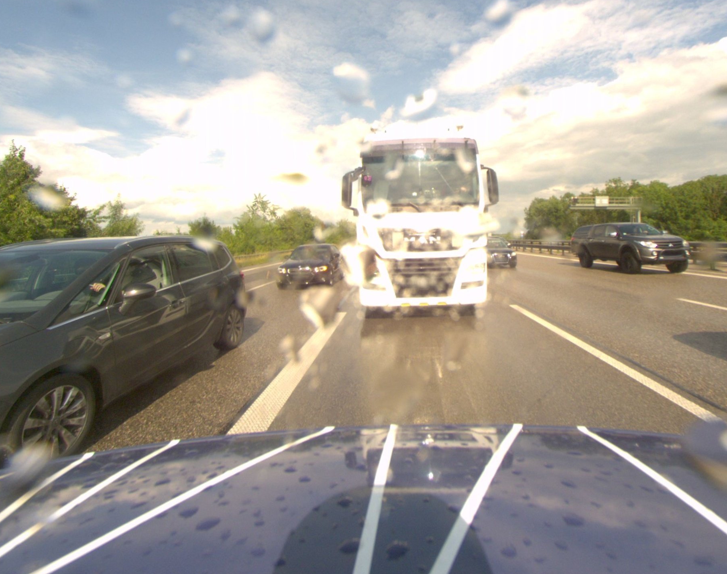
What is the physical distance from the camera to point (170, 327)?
405 cm

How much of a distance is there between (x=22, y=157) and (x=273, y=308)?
1860 cm

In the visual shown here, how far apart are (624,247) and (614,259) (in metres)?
0.75

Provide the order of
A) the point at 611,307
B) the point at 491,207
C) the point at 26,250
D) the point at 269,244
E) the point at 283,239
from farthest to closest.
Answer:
the point at 283,239 > the point at 269,244 > the point at 26,250 > the point at 611,307 > the point at 491,207

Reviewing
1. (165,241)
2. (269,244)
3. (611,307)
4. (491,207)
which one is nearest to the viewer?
(491,207)

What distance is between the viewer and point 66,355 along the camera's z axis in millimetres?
2961

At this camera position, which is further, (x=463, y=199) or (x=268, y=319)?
(x=268, y=319)

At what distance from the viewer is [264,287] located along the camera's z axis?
13.8 meters

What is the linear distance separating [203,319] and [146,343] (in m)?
1.06

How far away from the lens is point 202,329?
465 cm

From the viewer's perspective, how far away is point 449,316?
7459 mm

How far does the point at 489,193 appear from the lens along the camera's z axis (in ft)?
21.6

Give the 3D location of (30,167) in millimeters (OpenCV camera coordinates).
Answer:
(-15693, -5741, 18272)

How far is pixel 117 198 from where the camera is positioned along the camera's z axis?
21.9 meters

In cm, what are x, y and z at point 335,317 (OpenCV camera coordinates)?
(-55, 61, 808)

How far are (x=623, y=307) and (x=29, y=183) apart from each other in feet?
76.0

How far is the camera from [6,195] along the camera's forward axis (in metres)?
16.6

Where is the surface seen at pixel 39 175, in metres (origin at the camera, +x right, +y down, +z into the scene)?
(-15.74, -5.59, 18.87)

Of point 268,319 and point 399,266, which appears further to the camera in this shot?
point 268,319

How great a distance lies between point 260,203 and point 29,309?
5256cm

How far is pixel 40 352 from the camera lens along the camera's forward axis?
2.84m

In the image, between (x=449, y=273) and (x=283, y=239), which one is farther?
(x=283, y=239)

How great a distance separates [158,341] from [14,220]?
55.8 ft
